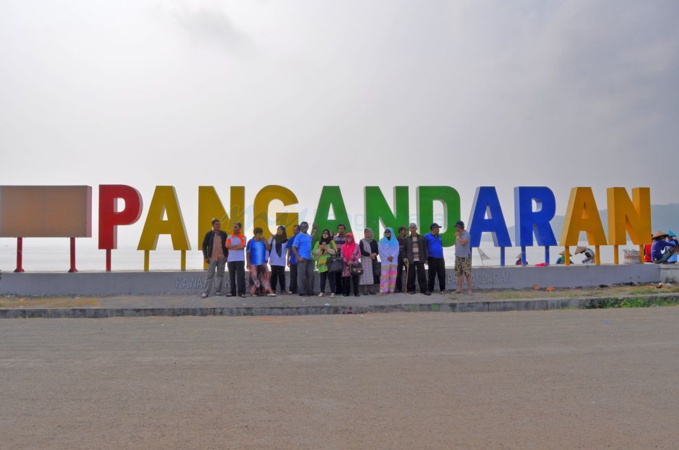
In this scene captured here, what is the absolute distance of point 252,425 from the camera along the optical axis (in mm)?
4039

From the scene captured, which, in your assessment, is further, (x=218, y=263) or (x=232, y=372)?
(x=218, y=263)

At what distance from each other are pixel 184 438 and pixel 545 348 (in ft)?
15.0

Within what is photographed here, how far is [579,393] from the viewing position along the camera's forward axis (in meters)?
4.79

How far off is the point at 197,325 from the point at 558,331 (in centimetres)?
563

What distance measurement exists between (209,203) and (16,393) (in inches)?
361

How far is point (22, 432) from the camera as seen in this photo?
3.92 m

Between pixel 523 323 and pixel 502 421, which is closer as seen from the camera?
pixel 502 421

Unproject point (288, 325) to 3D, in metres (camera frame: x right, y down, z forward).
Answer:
(-0.83, 1.63, 9.05)

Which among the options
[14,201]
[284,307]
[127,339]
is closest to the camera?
[127,339]

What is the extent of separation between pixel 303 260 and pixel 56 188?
664cm

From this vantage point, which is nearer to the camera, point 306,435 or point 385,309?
point 306,435

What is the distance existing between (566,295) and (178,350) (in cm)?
918

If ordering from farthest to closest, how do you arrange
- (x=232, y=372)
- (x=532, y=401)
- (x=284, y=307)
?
(x=284, y=307), (x=232, y=372), (x=532, y=401)

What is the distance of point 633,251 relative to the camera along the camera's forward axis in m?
16.2

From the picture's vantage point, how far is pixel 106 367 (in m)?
5.86

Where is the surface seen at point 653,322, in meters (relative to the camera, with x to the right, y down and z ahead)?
(4.95, 1.55, 8.74)

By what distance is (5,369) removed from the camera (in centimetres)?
580

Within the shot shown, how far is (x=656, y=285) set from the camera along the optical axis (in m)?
14.5

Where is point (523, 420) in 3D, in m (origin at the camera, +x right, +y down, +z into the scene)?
(1.36, 1.45, 4.11)

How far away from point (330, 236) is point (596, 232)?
25.6 feet

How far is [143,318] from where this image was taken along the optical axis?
10.2 m

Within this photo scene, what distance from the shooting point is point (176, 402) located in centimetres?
461
